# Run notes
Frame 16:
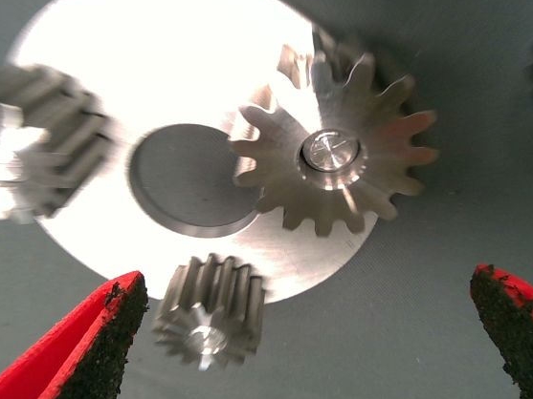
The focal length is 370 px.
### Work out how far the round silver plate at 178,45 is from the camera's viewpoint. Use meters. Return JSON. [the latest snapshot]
{"result_m": 0.107}

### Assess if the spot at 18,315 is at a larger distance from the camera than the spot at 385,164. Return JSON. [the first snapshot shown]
{"result": true}

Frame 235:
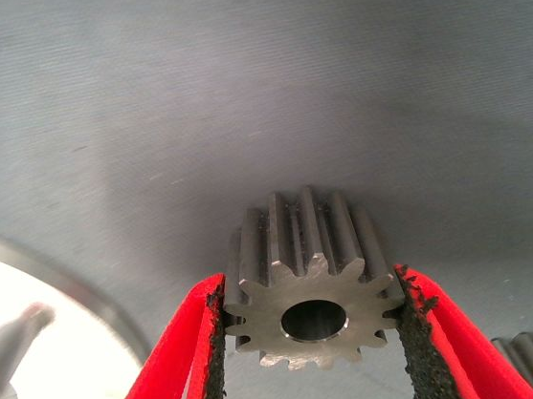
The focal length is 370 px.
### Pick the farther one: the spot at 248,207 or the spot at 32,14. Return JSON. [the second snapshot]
{"result": "spot at 248,207"}

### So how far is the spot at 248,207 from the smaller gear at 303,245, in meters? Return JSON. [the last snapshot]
{"result_m": 0.023}

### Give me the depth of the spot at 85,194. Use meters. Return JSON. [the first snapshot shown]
{"result_m": 0.141}

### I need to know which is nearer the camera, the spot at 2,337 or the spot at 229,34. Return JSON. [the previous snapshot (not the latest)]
{"result": "spot at 229,34"}

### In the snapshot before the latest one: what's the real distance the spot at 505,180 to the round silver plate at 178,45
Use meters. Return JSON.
{"result_m": 0.126}

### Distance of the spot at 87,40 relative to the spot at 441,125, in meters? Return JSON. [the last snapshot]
{"result_m": 0.083}

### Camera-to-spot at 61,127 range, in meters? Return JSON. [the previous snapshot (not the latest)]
{"result_m": 0.109}

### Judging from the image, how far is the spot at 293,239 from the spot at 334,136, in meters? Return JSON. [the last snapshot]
{"result_m": 0.027}

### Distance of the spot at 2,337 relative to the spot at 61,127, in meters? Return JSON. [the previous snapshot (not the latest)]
{"result_m": 0.159}

